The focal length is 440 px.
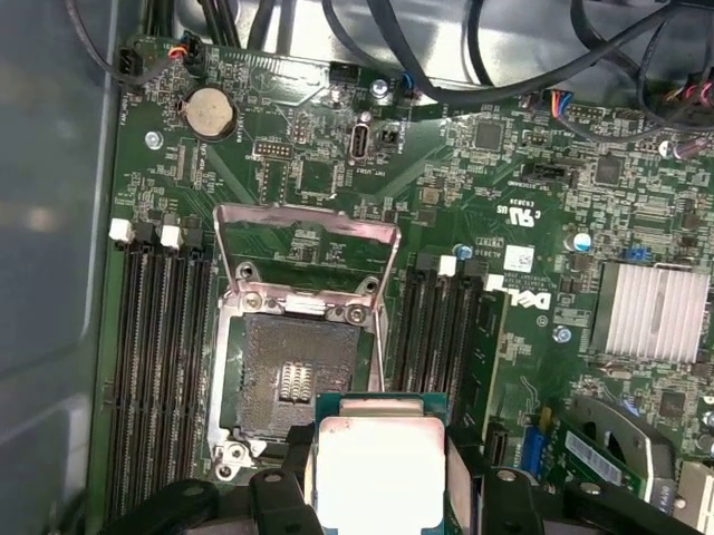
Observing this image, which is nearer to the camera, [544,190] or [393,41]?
[393,41]

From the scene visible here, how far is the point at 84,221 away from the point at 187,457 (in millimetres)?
115

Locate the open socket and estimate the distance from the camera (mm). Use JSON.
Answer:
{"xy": [296, 372], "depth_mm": 202}

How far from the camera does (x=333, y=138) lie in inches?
7.75

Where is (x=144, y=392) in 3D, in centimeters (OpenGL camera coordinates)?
(-9.7, -5.5, -20.0)

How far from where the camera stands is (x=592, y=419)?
6.81 inches

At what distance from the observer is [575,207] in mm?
204

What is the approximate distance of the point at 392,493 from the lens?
0.468 feet

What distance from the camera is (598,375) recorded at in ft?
0.694

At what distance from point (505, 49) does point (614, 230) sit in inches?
3.95

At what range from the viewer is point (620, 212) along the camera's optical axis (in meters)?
0.205

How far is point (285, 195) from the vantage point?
198mm

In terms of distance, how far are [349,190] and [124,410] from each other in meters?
0.144

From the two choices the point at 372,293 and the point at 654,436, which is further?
the point at 372,293

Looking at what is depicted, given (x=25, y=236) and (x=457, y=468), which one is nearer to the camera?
(x=457, y=468)

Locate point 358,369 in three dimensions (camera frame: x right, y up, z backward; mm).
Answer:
(1, -45, -205)

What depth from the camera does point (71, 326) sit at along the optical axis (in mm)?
181

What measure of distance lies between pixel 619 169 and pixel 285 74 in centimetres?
15.9
